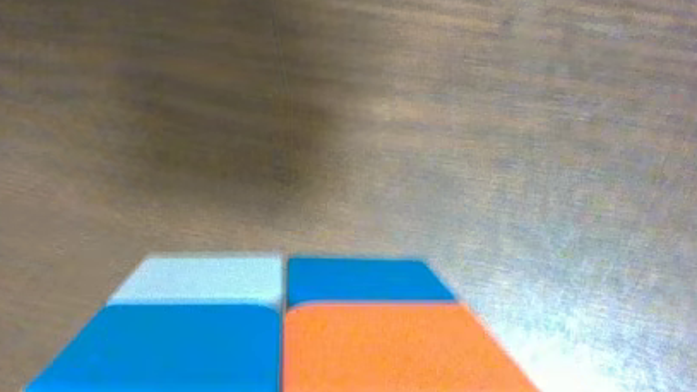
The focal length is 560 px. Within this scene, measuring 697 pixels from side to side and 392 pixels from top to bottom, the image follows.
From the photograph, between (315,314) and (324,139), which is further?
(324,139)

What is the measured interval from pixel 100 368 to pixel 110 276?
0.096m

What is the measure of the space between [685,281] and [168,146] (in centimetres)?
13.2

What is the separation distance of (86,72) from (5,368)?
0.095 metres

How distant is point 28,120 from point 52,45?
0.022 m

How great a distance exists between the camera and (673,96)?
137 millimetres

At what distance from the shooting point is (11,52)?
135 mm

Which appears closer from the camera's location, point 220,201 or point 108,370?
point 108,370

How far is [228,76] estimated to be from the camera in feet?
0.446

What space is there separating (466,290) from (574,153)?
4.2 centimetres

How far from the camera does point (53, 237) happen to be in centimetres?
14.6

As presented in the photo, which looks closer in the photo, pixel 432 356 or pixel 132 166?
pixel 432 356

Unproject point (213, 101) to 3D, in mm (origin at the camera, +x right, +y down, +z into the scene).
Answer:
(-34, -24, 137)

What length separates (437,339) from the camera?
7.4 cm

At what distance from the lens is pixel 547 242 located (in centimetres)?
14.5

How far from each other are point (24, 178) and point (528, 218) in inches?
5.24

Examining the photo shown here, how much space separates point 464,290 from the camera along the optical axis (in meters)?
0.148

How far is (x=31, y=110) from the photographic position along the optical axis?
5.44 inches

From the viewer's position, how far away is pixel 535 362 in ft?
0.501

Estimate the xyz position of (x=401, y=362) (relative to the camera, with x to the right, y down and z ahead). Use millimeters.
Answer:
(6, 19, 67)

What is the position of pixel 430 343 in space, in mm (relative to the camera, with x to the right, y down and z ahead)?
(10, 19, 73)
